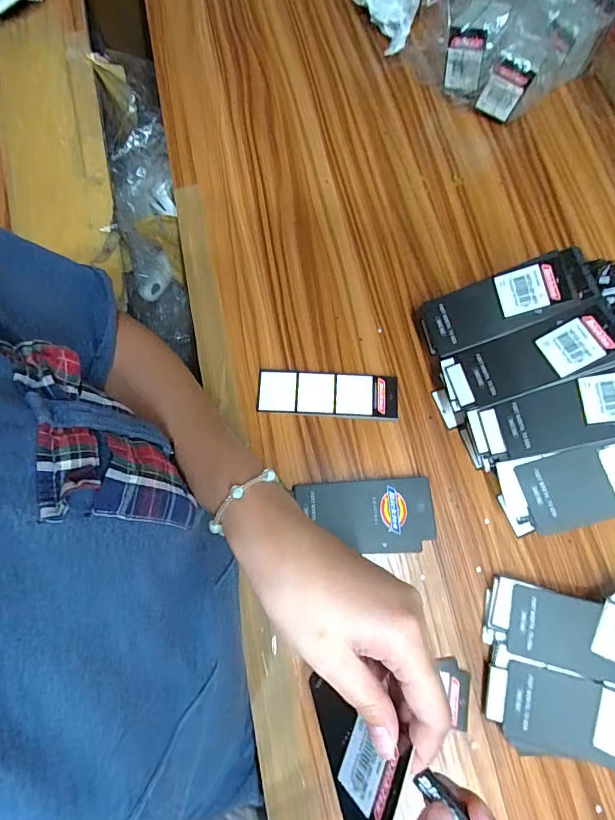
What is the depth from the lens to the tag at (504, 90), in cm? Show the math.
Edges: (520, 60), (490, 118)
Physical size across the view ≈ 6.5 cm
Size in pixels = √((520 - 490)² + (118 - 60)²) = 65 px
Focal length ≈ 420 px
Distance = focal length × physical size / size in pixels = 420 × 6.5 / 65 = 42.0 cm
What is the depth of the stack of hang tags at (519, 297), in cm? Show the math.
Edges: (422, 335), (588, 267)
Physical size across the view ≈ 14.8 cm
Size in pixels = √((588 - 422)² + (335 - 267)²) = 179 px
Distance = focal length × physical size / size in pixels = 420 × 14.8 / 179 = 34.7 cm
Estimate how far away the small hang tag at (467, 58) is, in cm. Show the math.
Edges: (469, 29), (458, 94)
Physical size across the view ≈ 6.5 cm
Size in pixels = √((469 - 458)² + (94 - 29)²) = 66 px
Distance = focal length × physical size / size in pixels = 420 × 6.5 / 66 = 41.4 cm
